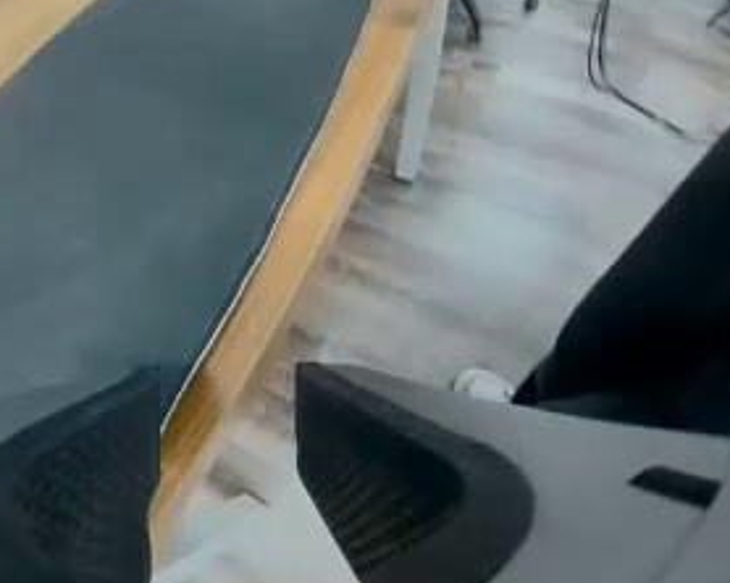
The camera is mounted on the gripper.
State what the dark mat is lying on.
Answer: The dark mat is on a table with a light wooden edge.
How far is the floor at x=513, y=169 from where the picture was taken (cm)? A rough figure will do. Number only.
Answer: 124
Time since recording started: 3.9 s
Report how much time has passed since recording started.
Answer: 3.9 s
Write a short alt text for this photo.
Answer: A gripper with two dark ridged fingers hangs over the edge of a wooden table with a dark mat, above a pale wood-look floor.
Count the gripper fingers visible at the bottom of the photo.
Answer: Two
